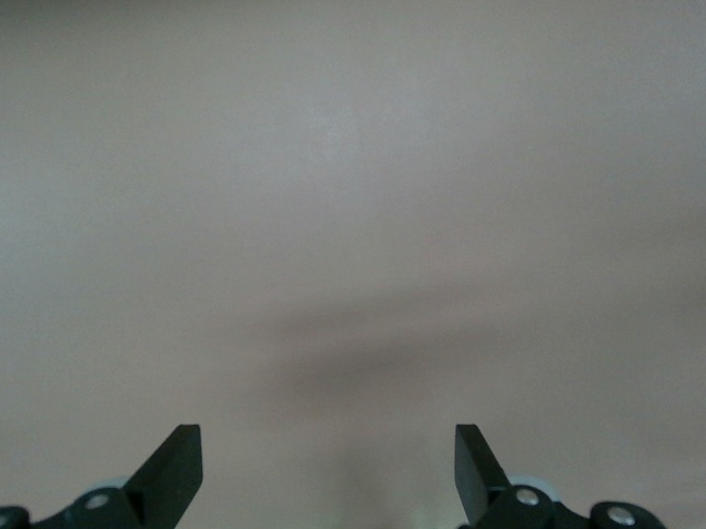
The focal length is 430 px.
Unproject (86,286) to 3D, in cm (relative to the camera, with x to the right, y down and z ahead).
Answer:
(-38.8, 3.2, 62.3)

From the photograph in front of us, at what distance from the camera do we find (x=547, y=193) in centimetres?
58.8

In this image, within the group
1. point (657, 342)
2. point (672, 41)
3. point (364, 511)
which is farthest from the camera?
point (364, 511)

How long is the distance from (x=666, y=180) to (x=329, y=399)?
565 millimetres

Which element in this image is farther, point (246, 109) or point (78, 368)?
point (78, 368)

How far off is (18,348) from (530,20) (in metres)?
0.859

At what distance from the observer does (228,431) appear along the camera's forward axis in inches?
25.54

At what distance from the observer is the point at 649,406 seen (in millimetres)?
626

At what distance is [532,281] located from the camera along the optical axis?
605mm

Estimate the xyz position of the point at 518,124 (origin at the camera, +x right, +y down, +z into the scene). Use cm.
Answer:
(22.3, -18.8, 57.6)

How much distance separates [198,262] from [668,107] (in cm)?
67.6

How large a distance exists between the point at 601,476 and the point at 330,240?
1.789 ft

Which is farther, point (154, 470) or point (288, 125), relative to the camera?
point (288, 125)

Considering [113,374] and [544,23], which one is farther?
[113,374]

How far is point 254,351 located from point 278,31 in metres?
0.441

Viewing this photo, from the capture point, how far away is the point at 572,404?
2.063ft

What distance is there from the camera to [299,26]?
566 mm

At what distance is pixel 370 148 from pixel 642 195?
380 millimetres

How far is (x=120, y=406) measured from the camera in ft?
2.125

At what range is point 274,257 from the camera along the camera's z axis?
2.001ft

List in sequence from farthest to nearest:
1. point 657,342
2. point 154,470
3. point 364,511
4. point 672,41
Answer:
point 364,511 > point 657,342 > point 672,41 > point 154,470

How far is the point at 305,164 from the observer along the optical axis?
591 millimetres

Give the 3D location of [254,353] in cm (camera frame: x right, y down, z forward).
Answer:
(-14.4, 13.0, 63.0)
